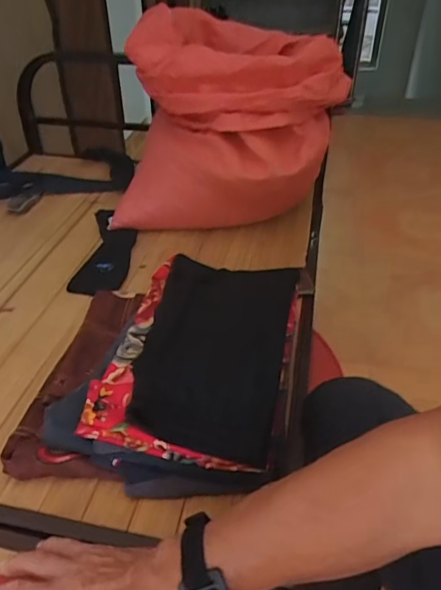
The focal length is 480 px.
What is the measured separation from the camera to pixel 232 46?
988 mm

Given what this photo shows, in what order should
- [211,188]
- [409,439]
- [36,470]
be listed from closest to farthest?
[409,439]
[36,470]
[211,188]

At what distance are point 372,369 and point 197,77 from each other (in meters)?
0.788

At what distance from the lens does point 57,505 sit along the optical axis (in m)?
0.511

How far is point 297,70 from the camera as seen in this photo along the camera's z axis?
0.767 m

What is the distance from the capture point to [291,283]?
76.4 cm

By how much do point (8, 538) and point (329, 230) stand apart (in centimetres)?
130.4

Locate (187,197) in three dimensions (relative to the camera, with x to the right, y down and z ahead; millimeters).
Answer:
(-63, -186, 911)

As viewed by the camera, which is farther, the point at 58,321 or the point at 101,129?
the point at 101,129

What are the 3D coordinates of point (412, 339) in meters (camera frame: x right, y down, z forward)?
(0.518, 0.118, 1.295)

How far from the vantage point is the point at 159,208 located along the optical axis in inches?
36.86

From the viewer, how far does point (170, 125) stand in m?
0.893

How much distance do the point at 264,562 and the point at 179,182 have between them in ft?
2.282

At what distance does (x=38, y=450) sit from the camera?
1.757 feet

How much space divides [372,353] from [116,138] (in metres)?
0.952

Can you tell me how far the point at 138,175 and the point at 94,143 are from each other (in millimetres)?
579

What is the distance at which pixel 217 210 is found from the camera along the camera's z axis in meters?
0.914

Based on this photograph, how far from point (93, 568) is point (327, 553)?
19.7 centimetres

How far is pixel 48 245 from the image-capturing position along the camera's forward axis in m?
0.972

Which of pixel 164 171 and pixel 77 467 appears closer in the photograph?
pixel 77 467

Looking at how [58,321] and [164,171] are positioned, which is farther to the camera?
[164,171]

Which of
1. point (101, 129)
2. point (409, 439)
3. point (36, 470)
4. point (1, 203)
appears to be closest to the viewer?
point (409, 439)

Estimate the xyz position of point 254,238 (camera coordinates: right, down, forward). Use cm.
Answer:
(7.0, -11.6, 97.7)
